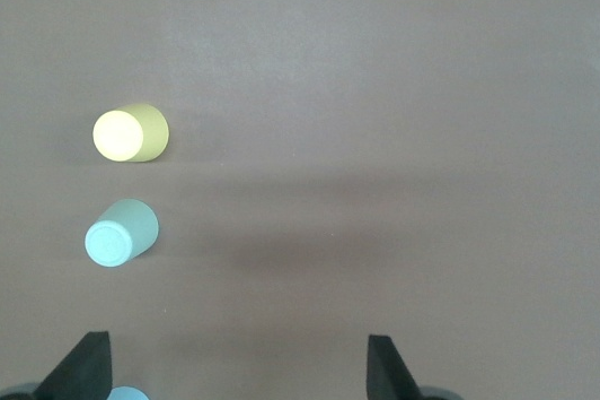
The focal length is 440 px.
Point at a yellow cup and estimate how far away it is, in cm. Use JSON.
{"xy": [132, 132], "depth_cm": 48.4}
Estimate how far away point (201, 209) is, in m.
0.58
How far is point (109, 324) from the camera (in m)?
0.61
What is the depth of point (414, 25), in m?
0.54
